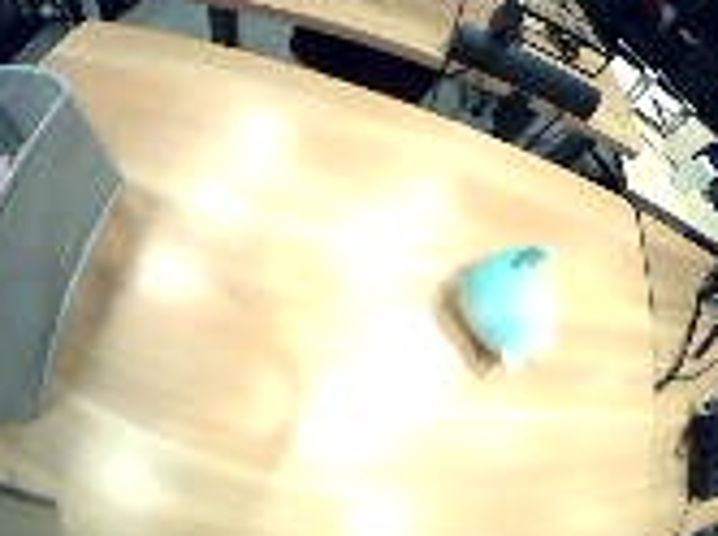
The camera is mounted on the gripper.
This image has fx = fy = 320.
The point at x=266, y=75 — depth?
Around 45.0 centimeters

Can you see a wooden table? Yes or no?
Yes

Point to a light blue soft toy, then give the depth in cm.
x=512, y=304, 31.0 centimeters

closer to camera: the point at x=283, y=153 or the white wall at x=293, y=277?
This image doesn't seem to have a white wall in it.

